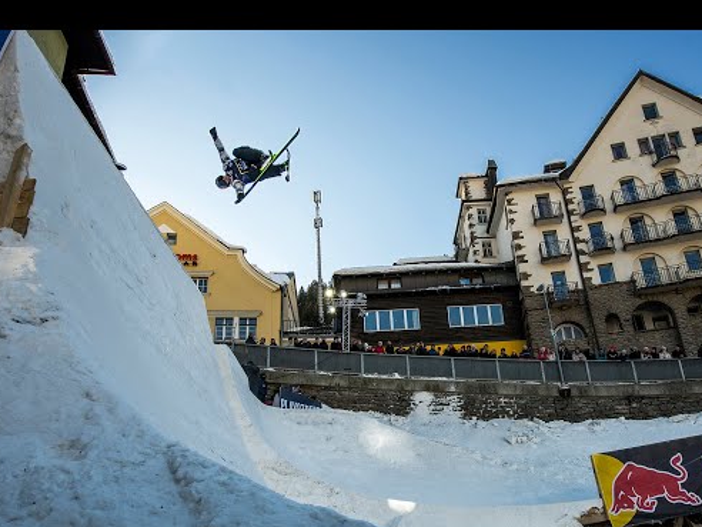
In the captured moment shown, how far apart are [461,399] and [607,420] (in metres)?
5.86

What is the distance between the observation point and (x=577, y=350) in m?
31.7

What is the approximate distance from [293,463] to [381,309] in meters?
22.0

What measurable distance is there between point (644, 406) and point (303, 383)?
1411 centimetres

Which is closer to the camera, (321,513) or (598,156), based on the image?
(321,513)

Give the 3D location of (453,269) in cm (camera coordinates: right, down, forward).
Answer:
(695, 42, 3590)

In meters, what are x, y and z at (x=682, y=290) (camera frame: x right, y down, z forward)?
(20.82, 1.72, 32.88)

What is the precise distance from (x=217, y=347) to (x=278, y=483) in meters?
5.91

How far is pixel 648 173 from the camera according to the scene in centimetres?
3712

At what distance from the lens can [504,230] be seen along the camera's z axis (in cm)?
4115

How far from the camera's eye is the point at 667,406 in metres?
21.4

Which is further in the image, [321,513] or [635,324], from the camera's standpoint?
[635,324]

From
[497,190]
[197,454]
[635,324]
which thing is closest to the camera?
[197,454]

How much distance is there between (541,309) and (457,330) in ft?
18.0

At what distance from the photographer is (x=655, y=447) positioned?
10.7 metres

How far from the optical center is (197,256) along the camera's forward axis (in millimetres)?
33196

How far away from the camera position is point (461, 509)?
1163 cm

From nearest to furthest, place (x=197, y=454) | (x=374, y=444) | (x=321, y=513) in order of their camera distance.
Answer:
(x=321, y=513)
(x=197, y=454)
(x=374, y=444)

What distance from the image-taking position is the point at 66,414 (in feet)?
15.4

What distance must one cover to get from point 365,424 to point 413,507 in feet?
19.0

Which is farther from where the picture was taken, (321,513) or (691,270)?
(691,270)

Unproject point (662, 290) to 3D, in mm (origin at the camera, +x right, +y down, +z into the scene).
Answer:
(19602, 1725, 32952)

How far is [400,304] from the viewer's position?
114 feet
